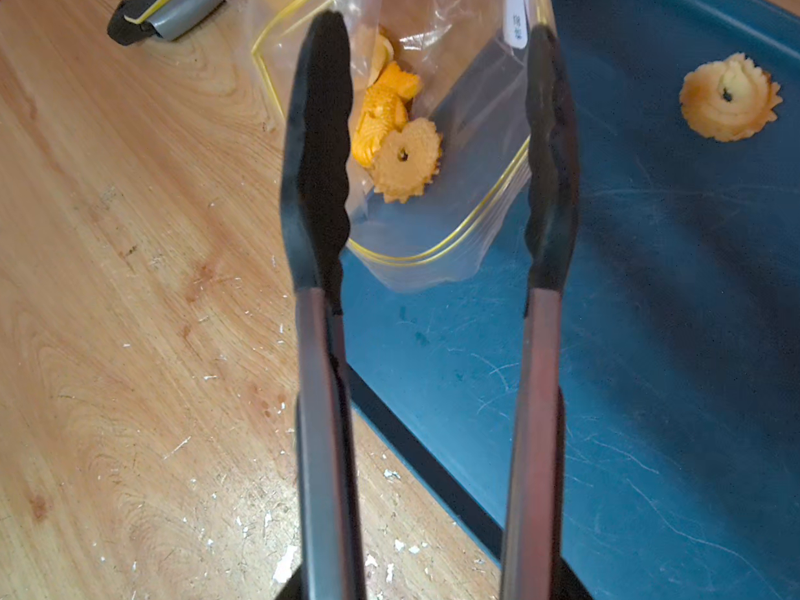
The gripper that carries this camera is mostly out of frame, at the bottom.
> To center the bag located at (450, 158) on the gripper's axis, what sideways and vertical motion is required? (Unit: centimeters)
right by 0.8; up by 6.1
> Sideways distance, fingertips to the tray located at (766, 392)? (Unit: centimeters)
right by 14.5
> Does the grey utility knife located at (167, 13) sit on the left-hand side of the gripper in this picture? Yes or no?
Yes.
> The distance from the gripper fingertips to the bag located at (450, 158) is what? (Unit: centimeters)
20.5
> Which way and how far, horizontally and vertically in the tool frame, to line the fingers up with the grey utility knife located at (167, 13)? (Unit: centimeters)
left by 18.1; up by 13.7
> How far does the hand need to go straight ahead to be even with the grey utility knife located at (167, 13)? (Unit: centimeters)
28.6
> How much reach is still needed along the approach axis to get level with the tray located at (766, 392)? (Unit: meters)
0.099
